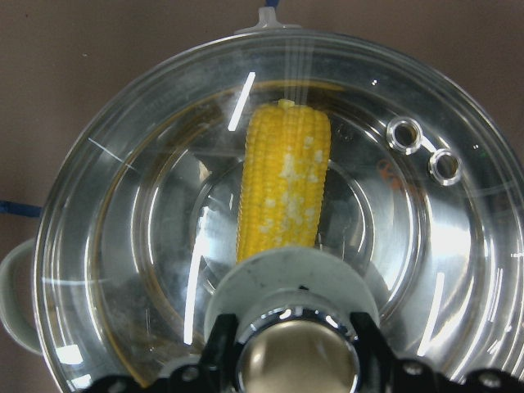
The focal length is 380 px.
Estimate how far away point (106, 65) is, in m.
0.295
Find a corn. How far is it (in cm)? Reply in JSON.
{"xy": [288, 141], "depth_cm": 21.4}
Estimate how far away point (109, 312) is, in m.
0.206
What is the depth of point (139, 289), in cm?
23.9
